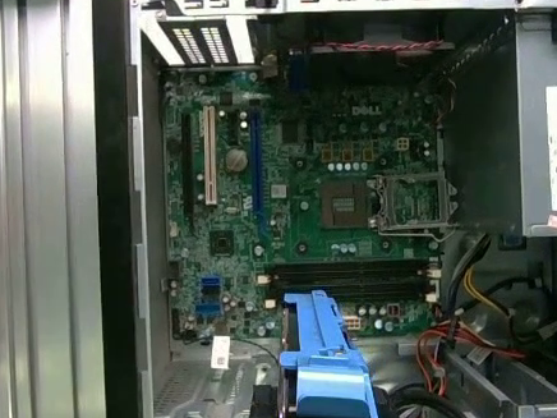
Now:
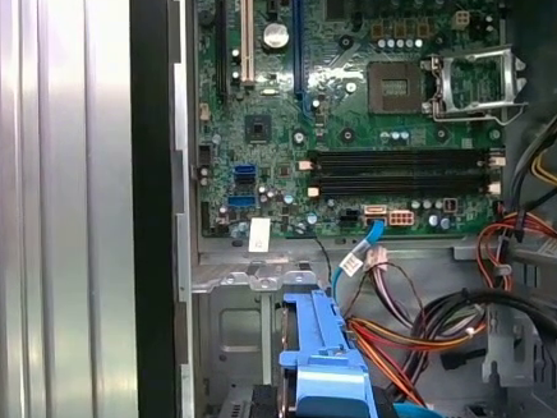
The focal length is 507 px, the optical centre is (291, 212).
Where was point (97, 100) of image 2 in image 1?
[77, 215]
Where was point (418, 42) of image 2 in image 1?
[364, 165]
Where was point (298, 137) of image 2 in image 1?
[258, 250]
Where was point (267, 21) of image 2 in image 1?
[229, 145]
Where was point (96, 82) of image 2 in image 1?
[76, 199]
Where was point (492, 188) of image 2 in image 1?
[429, 298]
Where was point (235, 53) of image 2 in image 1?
[200, 175]
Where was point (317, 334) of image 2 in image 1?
on the gripper
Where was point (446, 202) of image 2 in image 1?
[390, 308]
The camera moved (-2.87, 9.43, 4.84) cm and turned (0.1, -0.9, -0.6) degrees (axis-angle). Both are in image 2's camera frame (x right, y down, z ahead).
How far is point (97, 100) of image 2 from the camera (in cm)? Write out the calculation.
Match in image 1: (77, 215)
Lens distortion: small
Without the rotation = (77, 215) rotated by (-0.1, 0.9, 0.6) degrees = (86, 214)
Shift in y = 214 - 100 = 114 px
Pixels from centre = 214 - 212 = 2 px
Depth = (focal length * move down - pixels from centre * move ahead) / shift = (507 * 9.43 - 2 * 4.84) / 114 = (4781.01 - 9.68) / 114 = 4771.33 / 114 = 41.9 cm
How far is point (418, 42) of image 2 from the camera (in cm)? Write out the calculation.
Match in image 1: (364, 165)
Lens distortion: small
Without the rotation = (364, 165) rotated by (-0.1, 0.9, 0.6) degrees = (373, 167)
Shift in y = 167 - 42 = 125 px
Pixels from centre = 167 - 212 = -45 px
Depth = (focal length * move down - pixels from centre * move ahead) / shift = (507 * 9.43 - (-45) * 4.84) / 125 = (4781.01 - (-217.8)) / 125 = 4998.81 / 125 = 40.0 cm
